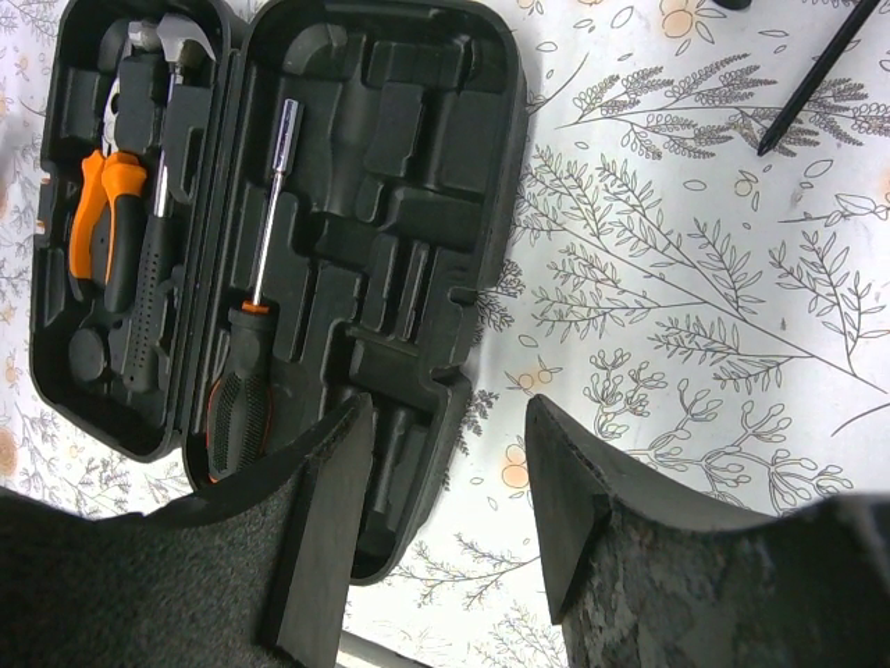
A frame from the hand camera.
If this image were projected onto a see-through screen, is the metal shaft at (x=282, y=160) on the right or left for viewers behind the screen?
Right.

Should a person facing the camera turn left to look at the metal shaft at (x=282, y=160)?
No.

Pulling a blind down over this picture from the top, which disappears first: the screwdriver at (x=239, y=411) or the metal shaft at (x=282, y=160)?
The metal shaft.

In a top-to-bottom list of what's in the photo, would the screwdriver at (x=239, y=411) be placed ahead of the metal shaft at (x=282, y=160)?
No.

